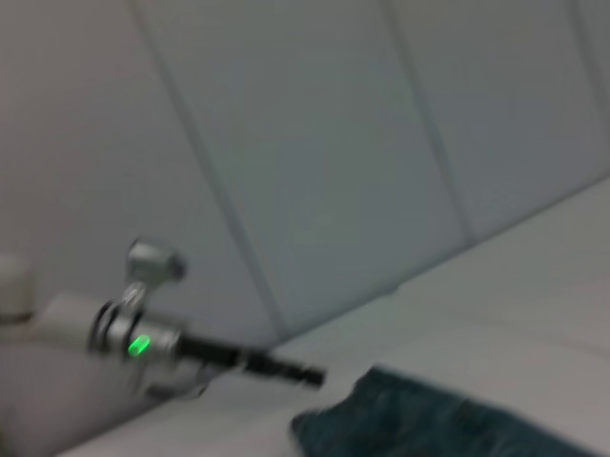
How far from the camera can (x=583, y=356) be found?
0.577 meters

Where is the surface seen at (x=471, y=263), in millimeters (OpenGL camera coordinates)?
(258, -54, -934)

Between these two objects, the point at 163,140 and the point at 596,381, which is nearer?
the point at 596,381

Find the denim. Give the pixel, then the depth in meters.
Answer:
[448, 418], 0.515 meters

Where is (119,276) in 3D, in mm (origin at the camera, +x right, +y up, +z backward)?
(-267, -65, -809)

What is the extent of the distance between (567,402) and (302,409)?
29.0cm

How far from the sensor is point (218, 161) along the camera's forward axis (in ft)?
2.768

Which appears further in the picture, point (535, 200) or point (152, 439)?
point (535, 200)

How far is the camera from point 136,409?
33.26 inches

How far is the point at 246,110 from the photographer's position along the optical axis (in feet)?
2.796

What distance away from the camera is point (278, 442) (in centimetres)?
62.5

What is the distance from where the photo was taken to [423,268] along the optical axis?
3.203 feet

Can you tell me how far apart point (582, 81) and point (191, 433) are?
84.9 centimetres

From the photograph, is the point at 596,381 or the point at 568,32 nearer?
the point at 596,381

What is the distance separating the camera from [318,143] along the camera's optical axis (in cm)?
89.2

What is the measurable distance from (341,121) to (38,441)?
0.640 m

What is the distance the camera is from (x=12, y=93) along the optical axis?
0.759 metres

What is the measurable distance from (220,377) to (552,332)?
18.37 inches
